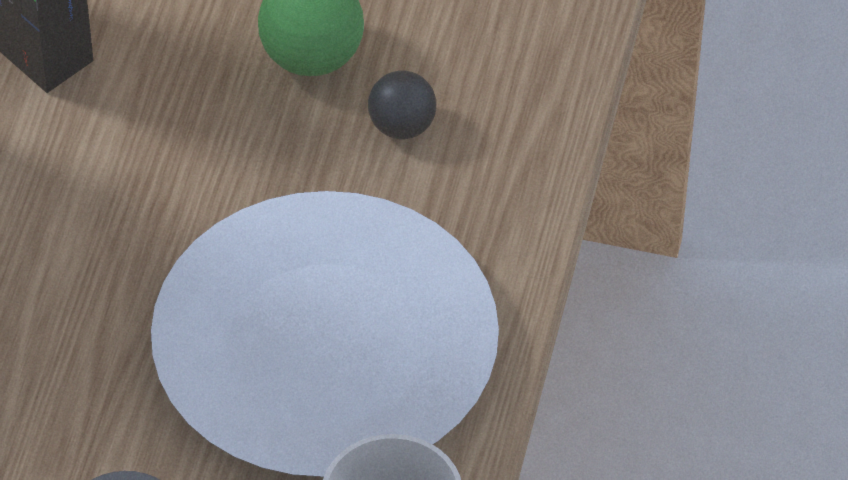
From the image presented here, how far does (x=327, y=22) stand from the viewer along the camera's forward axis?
236.8cm

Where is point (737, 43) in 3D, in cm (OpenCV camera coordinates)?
(26.4, -16.5, 322.2)

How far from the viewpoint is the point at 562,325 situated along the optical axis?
3.050 m

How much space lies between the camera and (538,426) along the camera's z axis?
2992 millimetres

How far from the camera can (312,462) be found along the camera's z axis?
222.6 cm

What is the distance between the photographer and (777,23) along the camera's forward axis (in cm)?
323.5

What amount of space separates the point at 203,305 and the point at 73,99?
188 mm

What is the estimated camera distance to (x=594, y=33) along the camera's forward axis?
2.438 meters

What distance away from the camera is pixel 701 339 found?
9.981ft

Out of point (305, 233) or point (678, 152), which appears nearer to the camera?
point (305, 233)

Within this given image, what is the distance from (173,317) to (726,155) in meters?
0.959

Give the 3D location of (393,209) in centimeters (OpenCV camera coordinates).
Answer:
(-1.9, -1.9, 233.2)

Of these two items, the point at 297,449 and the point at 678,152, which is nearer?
the point at 297,449

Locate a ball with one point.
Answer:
[402,104]

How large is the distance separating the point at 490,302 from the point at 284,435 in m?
0.151

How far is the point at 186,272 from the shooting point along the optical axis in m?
2.305

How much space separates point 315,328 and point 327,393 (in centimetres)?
4.8

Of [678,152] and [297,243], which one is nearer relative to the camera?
[297,243]
